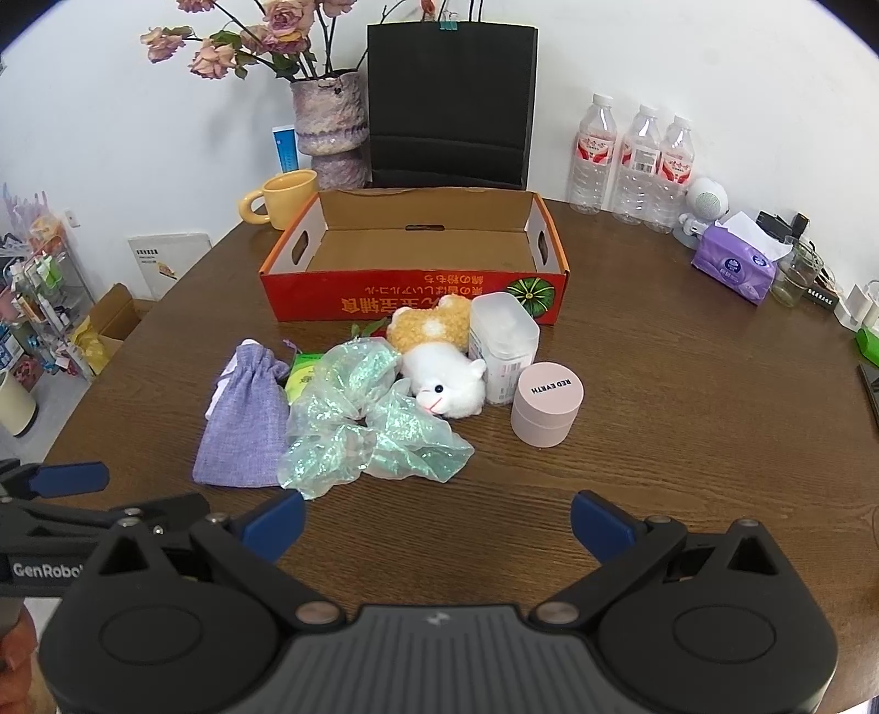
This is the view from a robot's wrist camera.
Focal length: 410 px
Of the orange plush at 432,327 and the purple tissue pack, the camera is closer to the orange plush.
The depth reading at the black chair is 0.494m.
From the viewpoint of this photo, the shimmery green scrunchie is 0.322m away.
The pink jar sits 0.314m from the camera.
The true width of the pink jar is 0.054m.
